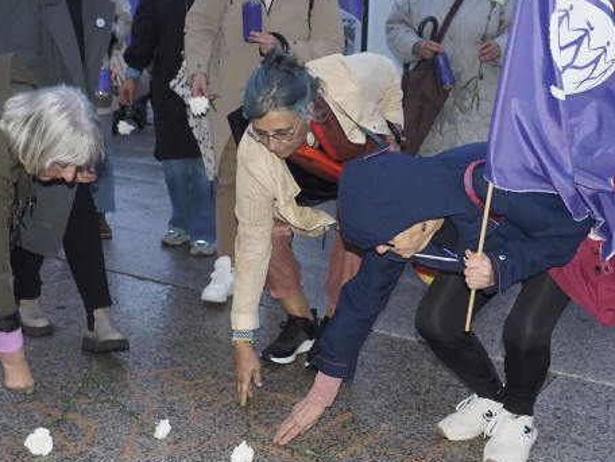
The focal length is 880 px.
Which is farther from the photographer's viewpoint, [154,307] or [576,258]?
[154,307]

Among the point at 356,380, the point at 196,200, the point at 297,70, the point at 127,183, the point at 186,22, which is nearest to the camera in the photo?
the point at 297,70

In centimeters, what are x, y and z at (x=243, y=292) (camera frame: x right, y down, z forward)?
(-21, 20, 295)

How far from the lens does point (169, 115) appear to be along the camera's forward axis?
16.8 feet

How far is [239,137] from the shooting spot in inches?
127

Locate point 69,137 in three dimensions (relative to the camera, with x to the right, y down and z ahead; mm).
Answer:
(-672, -266, 2503)

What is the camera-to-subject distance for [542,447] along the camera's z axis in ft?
9.91

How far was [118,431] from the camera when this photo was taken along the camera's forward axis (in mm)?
3099

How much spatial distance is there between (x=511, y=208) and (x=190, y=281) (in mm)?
2623

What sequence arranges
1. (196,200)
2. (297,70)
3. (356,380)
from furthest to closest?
(196,200) → (356,380) → (297,70)

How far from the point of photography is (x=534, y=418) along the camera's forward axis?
3.23 m

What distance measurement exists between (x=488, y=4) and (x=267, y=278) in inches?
75.6

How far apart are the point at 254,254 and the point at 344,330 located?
0.40 metres

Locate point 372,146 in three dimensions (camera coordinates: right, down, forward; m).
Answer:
(0.24, -0.31, 3.23)

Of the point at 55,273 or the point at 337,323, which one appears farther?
the point at 55,273

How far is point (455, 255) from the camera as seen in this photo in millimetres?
2749

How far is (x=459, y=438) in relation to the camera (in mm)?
3067

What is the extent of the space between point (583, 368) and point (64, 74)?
2.53m

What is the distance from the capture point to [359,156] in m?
3.08

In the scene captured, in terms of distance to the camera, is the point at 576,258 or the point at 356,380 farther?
the point at 356,380

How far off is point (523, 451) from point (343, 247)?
4.15 feet

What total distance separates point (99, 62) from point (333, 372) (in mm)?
1837

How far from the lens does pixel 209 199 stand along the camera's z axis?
546cm
